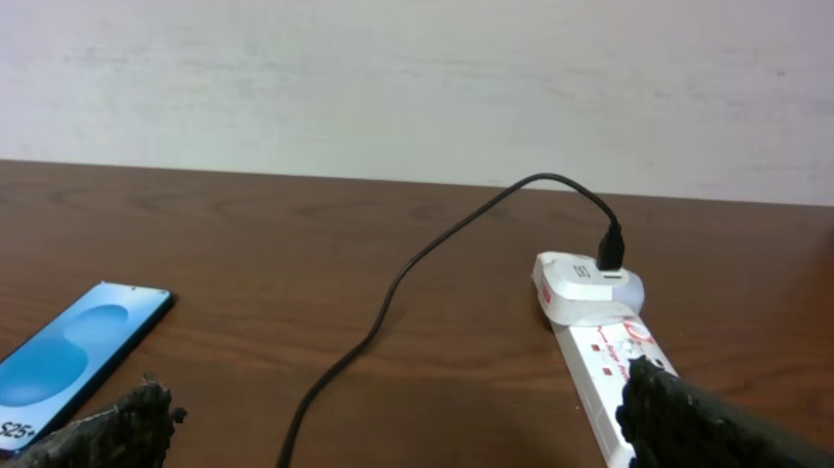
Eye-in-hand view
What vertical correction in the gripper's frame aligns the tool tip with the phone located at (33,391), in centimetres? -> The gripper should go 13.0 centimetres down.
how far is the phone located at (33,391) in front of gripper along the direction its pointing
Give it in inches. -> Close to 6.0 inches.
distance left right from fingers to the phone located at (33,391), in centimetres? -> 22.2 centimetres to the left, more or less.
